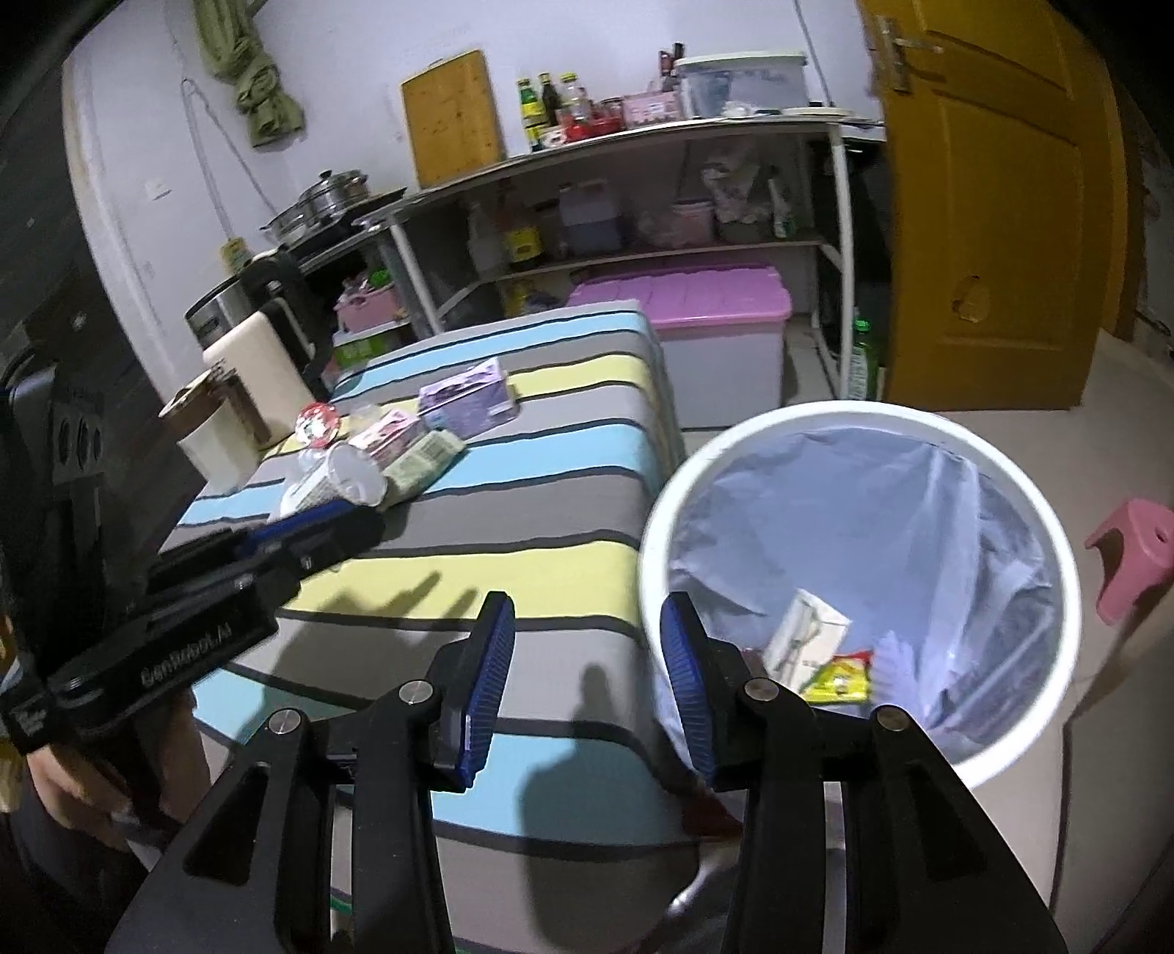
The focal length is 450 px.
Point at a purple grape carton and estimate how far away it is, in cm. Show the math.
Pixel: (470, 402)
Endpoints: (425, 422), (509, 386)
Apparent span = sqrt((509 - 425)**2 + (422 - 386)**2) = 91 px
True span ~ 7.0 cm
Distance from the camera = focal length * true span / apparent span = 450 * 7.0 / 91 = 34.6 cm
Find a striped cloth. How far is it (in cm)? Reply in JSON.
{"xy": [564, 849], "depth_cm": 12.7}
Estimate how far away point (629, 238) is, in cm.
109.4
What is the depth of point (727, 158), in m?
0.771
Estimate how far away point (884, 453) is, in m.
0.250
